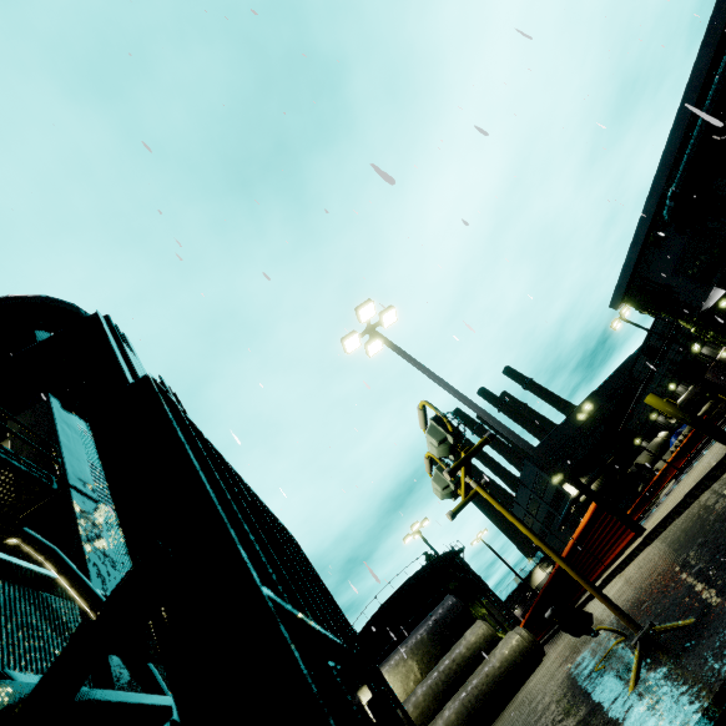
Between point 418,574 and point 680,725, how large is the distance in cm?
4920

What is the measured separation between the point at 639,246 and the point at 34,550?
35.8 m

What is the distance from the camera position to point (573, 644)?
22.0 ft

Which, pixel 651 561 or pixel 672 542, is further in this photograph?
pixel 651 561

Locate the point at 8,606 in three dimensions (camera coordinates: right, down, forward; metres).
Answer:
(-4.49, 3.08, 5.09)

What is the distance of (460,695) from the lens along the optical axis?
10423mm

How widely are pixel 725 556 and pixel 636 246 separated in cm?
3345

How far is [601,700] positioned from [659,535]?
6355 mm

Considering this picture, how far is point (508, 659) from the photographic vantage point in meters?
10.6

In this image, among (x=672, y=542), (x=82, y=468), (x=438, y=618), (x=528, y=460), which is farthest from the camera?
(x=528, y=460)

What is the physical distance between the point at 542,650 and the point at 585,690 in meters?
10.8

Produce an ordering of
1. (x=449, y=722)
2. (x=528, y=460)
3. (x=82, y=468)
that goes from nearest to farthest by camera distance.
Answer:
(x=82, y=468) → (x=449, y=722) → (x=528, y=460)

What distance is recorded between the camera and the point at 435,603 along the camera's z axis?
140 ft

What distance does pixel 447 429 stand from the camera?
8.95 ft

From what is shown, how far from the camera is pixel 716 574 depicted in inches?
90.0

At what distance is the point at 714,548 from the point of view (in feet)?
9.23

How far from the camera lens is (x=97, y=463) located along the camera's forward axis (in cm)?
1052

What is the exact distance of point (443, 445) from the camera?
2.75 metres

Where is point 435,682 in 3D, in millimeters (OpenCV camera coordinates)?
(2005, 8758, 11026)

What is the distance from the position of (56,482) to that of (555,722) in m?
8.98

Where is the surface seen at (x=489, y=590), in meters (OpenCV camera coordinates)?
(14.79, 26.52, 46.83)

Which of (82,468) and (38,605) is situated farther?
(82,468)

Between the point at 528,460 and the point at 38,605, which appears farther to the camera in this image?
the point at 528,460
